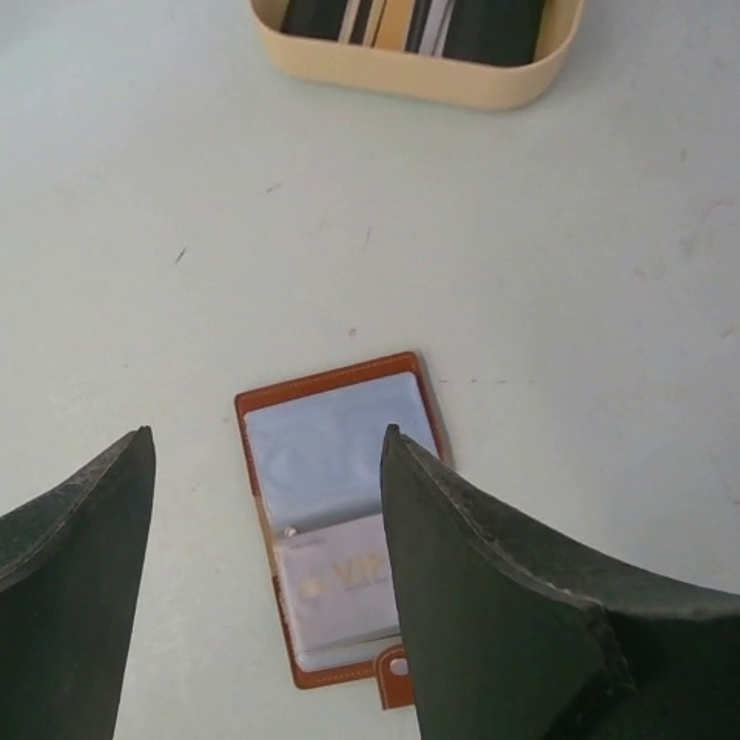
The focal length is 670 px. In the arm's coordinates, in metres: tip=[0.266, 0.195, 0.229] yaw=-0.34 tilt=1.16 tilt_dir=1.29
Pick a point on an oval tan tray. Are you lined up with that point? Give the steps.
Oval tan tray: pixel (432, 77)
Going straight down, the gripper lands at: (325, 506)
Offset right in the image: about 0.068 m
Offset up in the image: about 0.236 m
Image right, in the arm's axes = (cos(yaw), sin(yaw)) = (cos(-0.34), sin(-0.34)) = (0.943, -0.333)
Image up, in the arm's axes = (-sin(yaw), cos(yaw)) = (0.333, 0.943)
Move = offset right * image right + offset up * image up = 0.068 * (0.943, -0.333) + 0.236 * (0.333, 0.943) = (0.143, 0.200) m
Goal = tip + move = (0.266, 0.195) + (0.143, 0.200) = (0.409, 0.395) m
Distance to move = sqrt(0.143^2 + 0.200^2) = 0.246 m
Lined up (within 0.02 m)? 0.246 >= 0.02, so no
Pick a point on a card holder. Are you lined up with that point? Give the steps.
Card holder: pixel (318, 417)
Going straight down, the gripper lands at: (325, 506)
Offset right in the image: about -0.003 m
Offset up in the image: about 0.048 m
Image right, in the arm's axes = (cos(yaw), sin(yaw)) = (cos(-0.34), sin(-0.34)) = (0.943, -0.333)
Image up, in the arm's axes = (-sin(yaw), cos(yaw)) = (0.333, 0.943)
Move = offset right * image right + offset up * image up = -0.003 * (0.943, -0.333) + 0.048 * (0.333, 0.943) = (0.013, 0.046) m
Goal = tip + move = (0.266, 0.195) + (0.013, 0.046) = (0.279, 0.241) m
Distance to move = sqrt(0.013^2 + 0.046^2) = 0.048 m
Lined up (within 0.02 m)? 0.048 >= 0.02, so no
